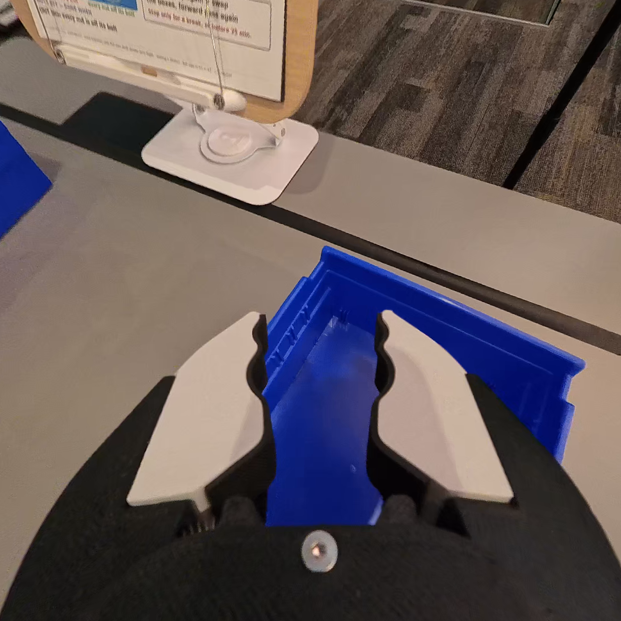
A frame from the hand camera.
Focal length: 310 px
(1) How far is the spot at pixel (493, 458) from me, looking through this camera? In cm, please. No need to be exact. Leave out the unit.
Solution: 7
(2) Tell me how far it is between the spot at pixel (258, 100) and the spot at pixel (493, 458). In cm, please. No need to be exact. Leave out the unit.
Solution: 34
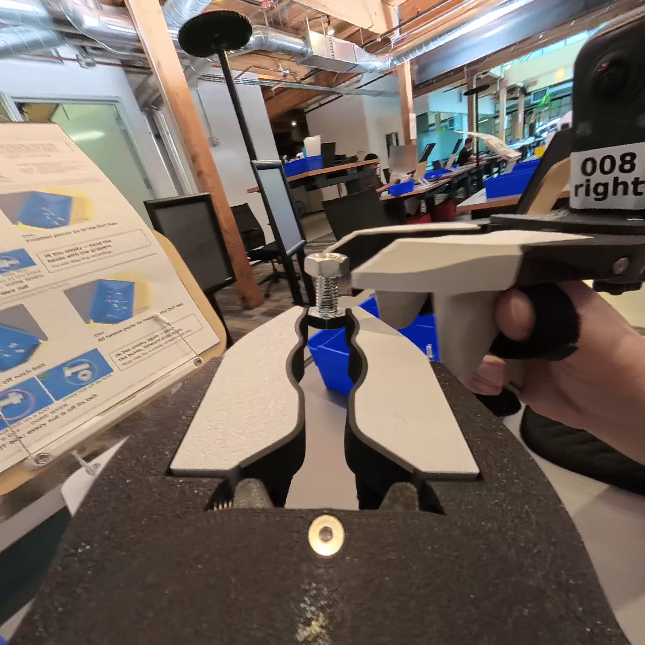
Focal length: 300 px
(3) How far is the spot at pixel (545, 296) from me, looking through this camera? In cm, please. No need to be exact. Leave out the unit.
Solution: 11
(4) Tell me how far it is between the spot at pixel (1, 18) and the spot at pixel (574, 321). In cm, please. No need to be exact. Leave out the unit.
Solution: 391
